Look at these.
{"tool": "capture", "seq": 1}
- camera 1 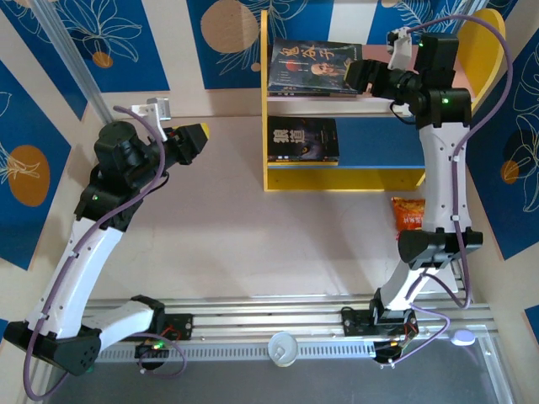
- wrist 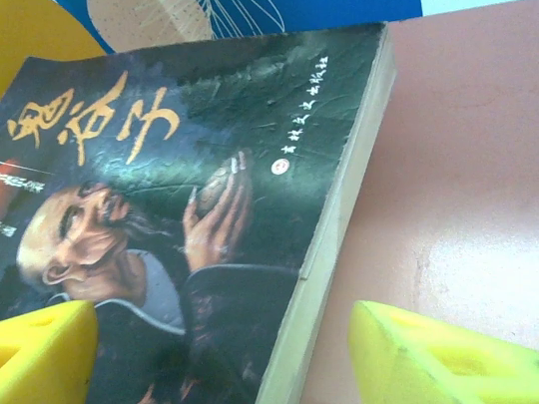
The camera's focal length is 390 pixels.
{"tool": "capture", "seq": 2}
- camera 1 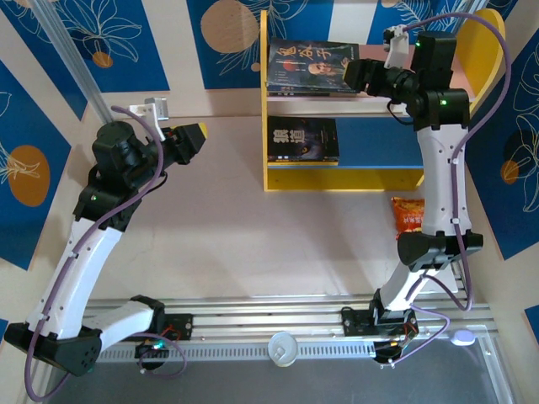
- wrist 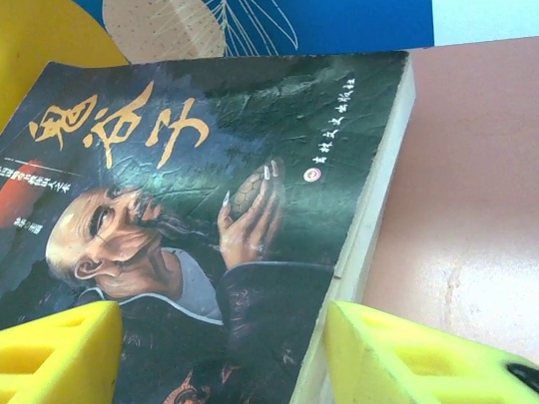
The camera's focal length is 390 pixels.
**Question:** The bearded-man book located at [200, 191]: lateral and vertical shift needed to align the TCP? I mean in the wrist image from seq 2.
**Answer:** 0.8 cm to the left and 0.5 cm up.

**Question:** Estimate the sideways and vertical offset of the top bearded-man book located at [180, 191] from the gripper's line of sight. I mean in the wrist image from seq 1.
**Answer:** 1.3 cm to the left and 1.6 cm up.

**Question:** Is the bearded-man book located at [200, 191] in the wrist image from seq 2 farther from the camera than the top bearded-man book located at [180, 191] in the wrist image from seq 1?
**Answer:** Yep.

